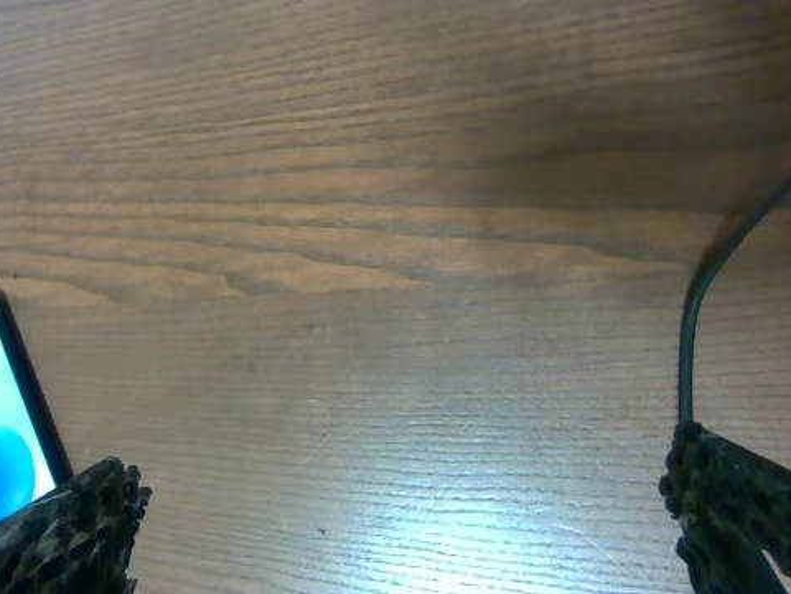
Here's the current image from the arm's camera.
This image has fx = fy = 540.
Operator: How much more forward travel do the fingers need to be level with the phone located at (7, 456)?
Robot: Roughly 6 inches.
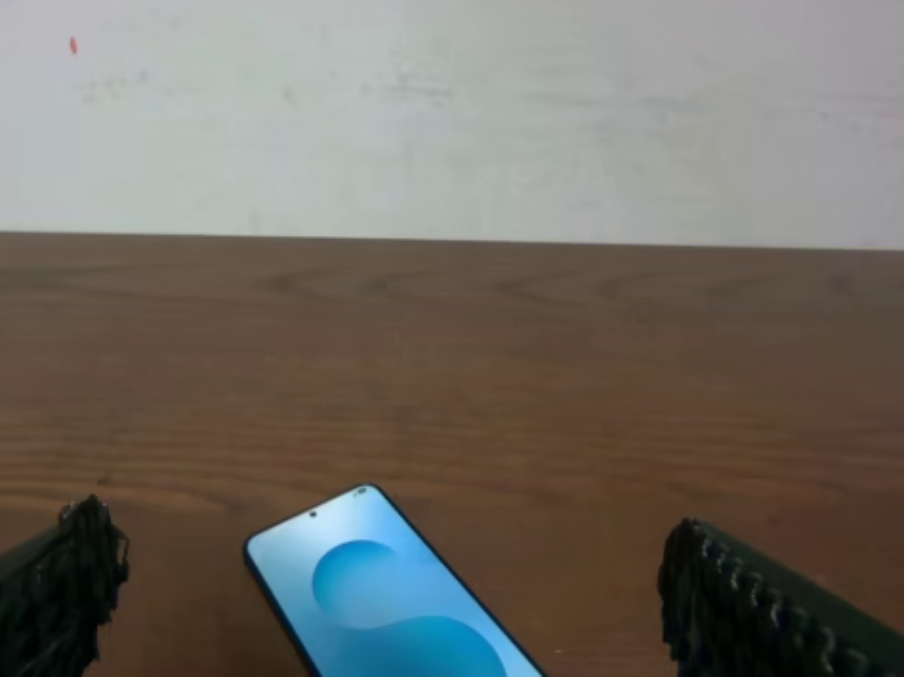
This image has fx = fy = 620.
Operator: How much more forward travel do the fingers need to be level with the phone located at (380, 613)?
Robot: Roughly 4 inches.
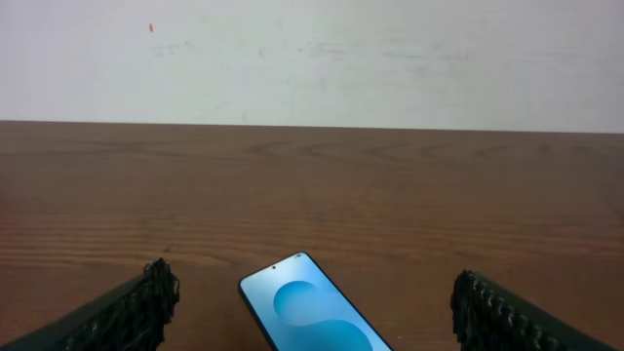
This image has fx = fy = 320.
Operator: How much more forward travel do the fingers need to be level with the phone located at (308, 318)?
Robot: Roughly 4 inches.
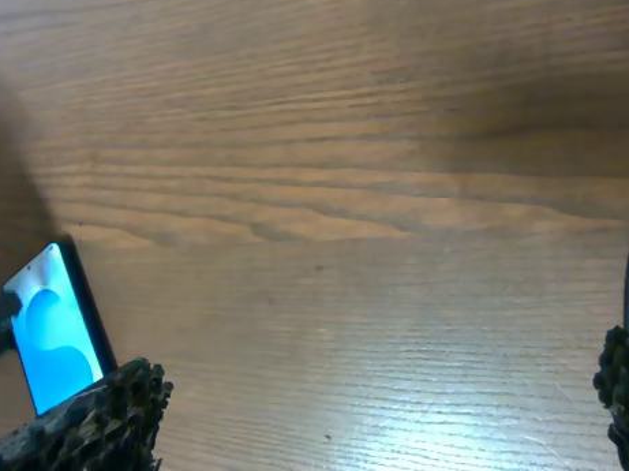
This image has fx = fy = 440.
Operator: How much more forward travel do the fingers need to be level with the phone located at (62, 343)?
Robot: Roughly 7 inches.
